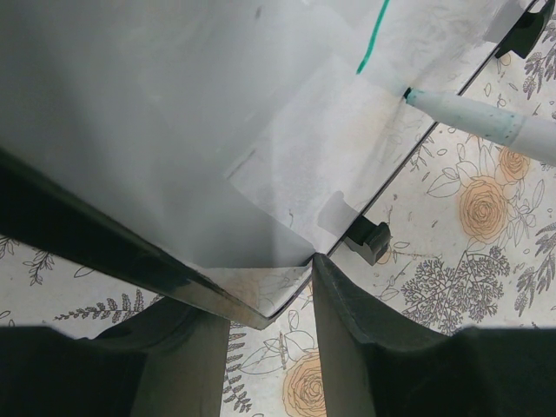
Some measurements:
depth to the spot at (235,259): 87 millimetres
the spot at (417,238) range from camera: 214 millimetres
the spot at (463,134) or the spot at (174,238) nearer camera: The spot at (174,238)
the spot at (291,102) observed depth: 65 millimetres
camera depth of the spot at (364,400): 62 millimetres
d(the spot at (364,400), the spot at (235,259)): 41 millimetres
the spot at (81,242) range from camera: 46 millimetres
